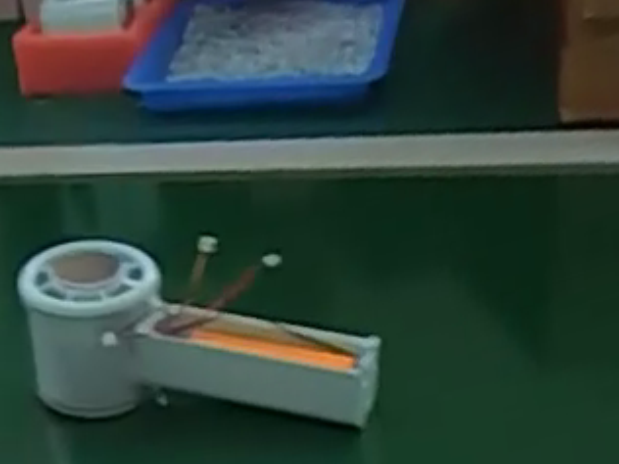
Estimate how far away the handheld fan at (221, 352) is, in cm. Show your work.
Edge pixels: (28, 330), (381, 341)
Physical size ≈ 15.2 cm
Size in the image = √((381 - 28)² + (341 - 330)²) = 353 px
Focal length ≈ 1220 px
Distance = focal length · physical size / size in the image = 1220 · 15.2 / 353 = 52.5 cm
